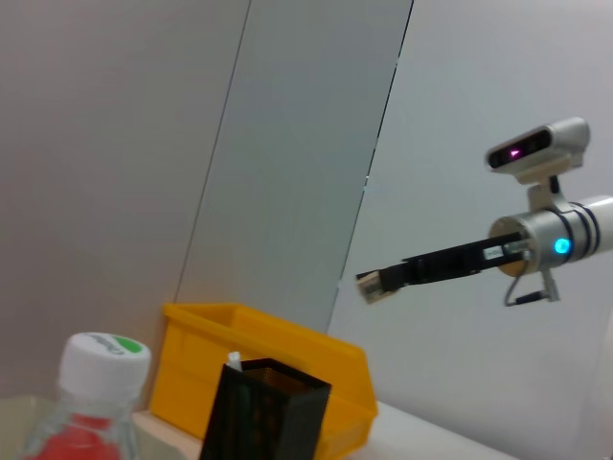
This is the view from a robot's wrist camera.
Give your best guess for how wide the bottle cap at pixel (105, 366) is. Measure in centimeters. 3.1cm
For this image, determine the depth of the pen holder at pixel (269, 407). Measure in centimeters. 46.3cm
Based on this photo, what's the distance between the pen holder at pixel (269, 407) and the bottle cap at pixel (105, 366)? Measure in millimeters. 270mm
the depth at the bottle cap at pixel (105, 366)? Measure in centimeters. 21.3cm
